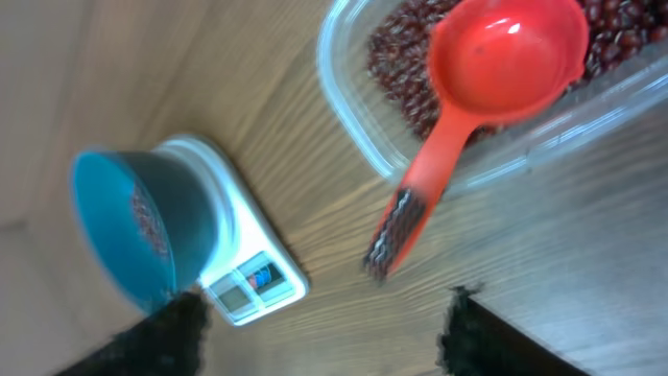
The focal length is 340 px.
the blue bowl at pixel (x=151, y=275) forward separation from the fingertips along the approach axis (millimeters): 228
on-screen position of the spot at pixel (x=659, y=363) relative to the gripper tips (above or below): below
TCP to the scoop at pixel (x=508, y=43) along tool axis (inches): 4.3
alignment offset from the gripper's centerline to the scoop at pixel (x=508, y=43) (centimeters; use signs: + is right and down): 8.7, -6.6
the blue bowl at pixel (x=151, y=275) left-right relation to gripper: left
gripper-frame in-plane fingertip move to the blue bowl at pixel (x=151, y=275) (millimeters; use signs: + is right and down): -202, 175
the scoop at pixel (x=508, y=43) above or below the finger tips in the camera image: above
